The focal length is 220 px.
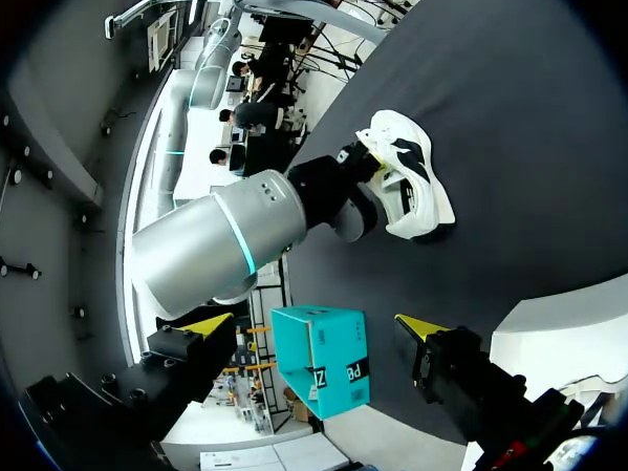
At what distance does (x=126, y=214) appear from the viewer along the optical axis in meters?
2.220

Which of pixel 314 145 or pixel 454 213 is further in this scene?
pixel 314 145

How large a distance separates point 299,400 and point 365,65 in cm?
365.5

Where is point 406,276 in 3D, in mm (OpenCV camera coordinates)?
(189, 84, 422)

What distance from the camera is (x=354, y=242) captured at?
1.934ft

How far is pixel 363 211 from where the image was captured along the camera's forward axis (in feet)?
0.841

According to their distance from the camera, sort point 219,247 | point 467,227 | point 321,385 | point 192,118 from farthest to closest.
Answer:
point 192,118, point 321,385, point 467,227, point 219,247

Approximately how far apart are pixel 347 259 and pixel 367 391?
1.287 feet

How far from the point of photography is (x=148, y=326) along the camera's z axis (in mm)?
2391

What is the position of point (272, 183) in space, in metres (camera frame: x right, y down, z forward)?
(-0.043, -0.053, 0.218)

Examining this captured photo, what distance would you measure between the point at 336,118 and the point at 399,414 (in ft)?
2.908

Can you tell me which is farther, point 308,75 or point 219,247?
point 308,75

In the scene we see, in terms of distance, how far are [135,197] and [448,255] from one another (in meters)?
3.534

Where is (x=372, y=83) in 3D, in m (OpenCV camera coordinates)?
(0.158, -0.410, 0.480)

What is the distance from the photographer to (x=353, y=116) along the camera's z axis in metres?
0.573

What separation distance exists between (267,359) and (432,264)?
341.3 cm

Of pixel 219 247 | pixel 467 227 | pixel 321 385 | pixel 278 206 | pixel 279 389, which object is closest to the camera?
pixel 219 247

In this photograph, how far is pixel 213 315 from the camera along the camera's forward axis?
209.5cm

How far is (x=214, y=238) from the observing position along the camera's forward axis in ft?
0.588

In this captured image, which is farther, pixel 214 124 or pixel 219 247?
pixel 214 124

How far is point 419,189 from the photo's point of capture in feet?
1.021

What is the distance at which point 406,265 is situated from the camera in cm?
42.4

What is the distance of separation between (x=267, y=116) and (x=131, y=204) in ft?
7.508
